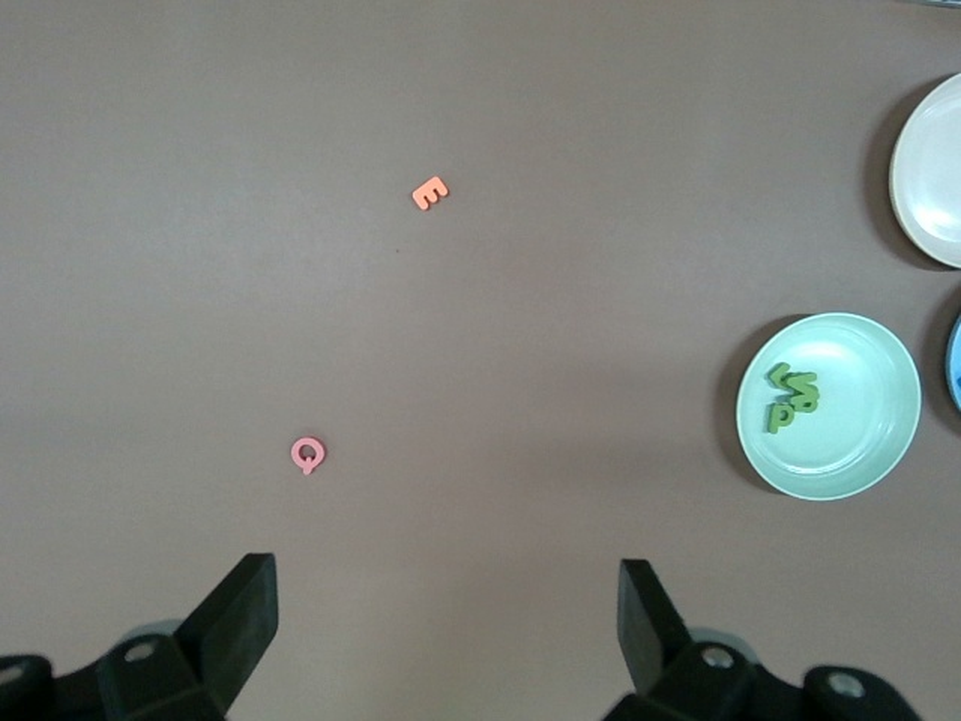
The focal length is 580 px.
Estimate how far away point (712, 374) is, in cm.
61.9
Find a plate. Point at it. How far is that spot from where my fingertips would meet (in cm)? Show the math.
Where the fingertips would meet: pixel (448, 587), depth ≈ 16.4 cm
Plate: pixel (849, 386), depth ≈ 62.0 cm
Ahead = object depth - fingertip depth = 62.0 - 16.4 = 45.6 cm
Right of the fingertips ≈ 40.1 cm
Down from the fingertips ≈ -4.1 cm
Total distance = √(ahead² + right² + down²) = √(45.6² + 40.1² + (-4.1)²) = 60.9 cm
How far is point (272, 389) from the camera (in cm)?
59.8
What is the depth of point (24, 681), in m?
0.097
